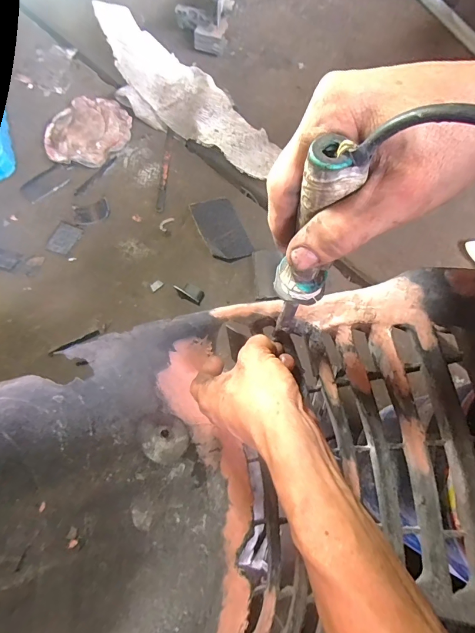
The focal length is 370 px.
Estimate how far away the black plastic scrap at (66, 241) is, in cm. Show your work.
Endpoints: (73, 224), (54, 253)
True size ≈ 5.5 cm
Apparent size = √((73 - 54)² + (253 - 224)²) = 35 px
Depth = focal length × true size / apparent size = 370 × 5.5 / 35 = 58.1 cm
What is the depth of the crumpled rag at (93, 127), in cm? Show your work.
Endpoints: (44, 133), (131, 133)
True size ≈ 15.8 cm
Apparent size = 131 - 44 = 87 px
Depth = focal length × true size / apparent size = 370 × 15.8 / 87 = 67.2 cm
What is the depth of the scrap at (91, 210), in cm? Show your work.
Endpoints: (73, 218), (109, 207)
True size ≈ 6.1 cm
Apparent size = √((109 - 73)² + (218 - 207)²) = 38 px
Depth = focal length × true size / apparent size = 370 × 6.1 / 38 = 59.4 cm
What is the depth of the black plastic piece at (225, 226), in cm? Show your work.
Endpoints: (206, 200), (235, 260)
True size ≈ 10.5 cm
Apparent size = √((235 - 206)² + (260 - 200)²) = 67 px
Depth = focal length × true size / apparent size = 370 × 10.5 / 67 = 58.0 cm
